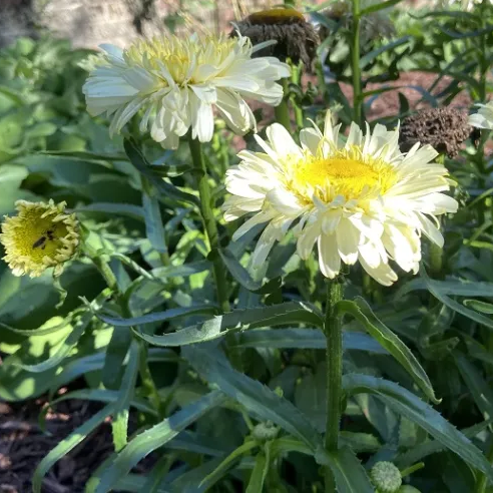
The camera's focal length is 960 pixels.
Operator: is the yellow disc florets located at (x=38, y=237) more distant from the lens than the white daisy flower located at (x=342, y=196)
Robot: yes
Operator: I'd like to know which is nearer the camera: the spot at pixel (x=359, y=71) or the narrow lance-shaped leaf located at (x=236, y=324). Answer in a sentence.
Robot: The spot at pixel (x=359, y=71) and the narrow lance-shaped leaf located at (x=236, y=324) differ in depth, and the closer of them is the narrow lance-shaped leaf located at (x=236, y=324).
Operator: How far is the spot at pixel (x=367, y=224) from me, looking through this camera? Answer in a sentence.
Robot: The depth of the spot at pixel (x=367, y=224) is 38.6cm.
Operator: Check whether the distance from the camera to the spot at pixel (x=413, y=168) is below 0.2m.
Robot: no
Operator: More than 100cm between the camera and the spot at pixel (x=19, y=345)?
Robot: no
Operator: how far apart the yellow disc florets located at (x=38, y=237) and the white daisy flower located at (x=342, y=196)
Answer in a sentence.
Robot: distance from the yellow disc florets located at (x=38, y=237) to the white daisy flower located at (x=342, y=196) is roughly 19.6cm
